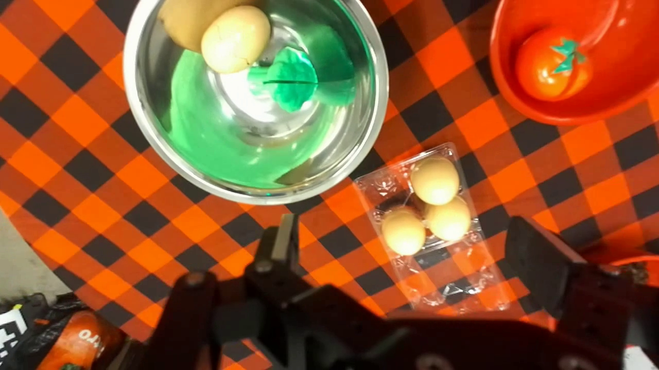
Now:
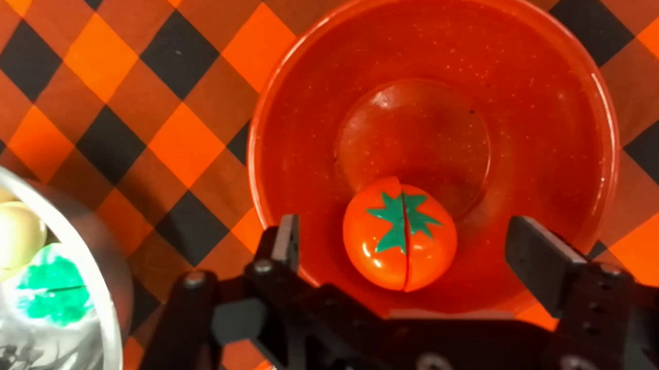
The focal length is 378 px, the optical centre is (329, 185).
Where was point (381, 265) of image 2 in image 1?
[552, 82]
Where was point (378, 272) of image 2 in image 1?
[547, 87]
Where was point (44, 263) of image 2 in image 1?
[291, 61]
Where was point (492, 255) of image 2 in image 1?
[599, 85]
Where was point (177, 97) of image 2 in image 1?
out of view
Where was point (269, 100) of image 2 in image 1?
out of view
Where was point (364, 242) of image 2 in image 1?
[545, 67]
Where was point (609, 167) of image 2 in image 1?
out of view
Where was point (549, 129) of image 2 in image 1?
out of view
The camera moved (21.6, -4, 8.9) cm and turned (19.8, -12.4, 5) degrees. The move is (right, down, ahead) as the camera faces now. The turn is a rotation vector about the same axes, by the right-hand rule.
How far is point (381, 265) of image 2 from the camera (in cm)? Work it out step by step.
Same point in image 1: (552, 82)
Lens distortion: small
Corrected for the turn = (552, 82) rotated by (-19.8, 12.4, -5) degrees = (660, 185)
Parallax in x = 660 - 381 = 279 px
Pixels from centre = 660 - 329 = 331 px
Depth = (focal length * move right - pixels from centre * move ahead) / parallax = (378 * 21.6 - 331 * 8.9) / 279 = (8164.8 - 2945.9) / 279 = 5218.9 / 279 = 18.7 cm
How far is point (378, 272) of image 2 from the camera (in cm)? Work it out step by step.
Same point in image 1: (547, 87)
Lens distortion: small
Corrected for the turn = (547, 87) rotated by (-19.8, 12.4, -5) degrees = (656, 191)
Parallax in x = 656 - 378 = 278 px
Pixels from centre = 656 - 329 = 327 px
Depth = (focal length * move right - pixels from centre * move ahead) / parallax = (378 * 21.6 - 327 * 8.9) / 278 = (8164.8 - 2910.3) / 278 = 5254.5 / 278 = 18.9 cm
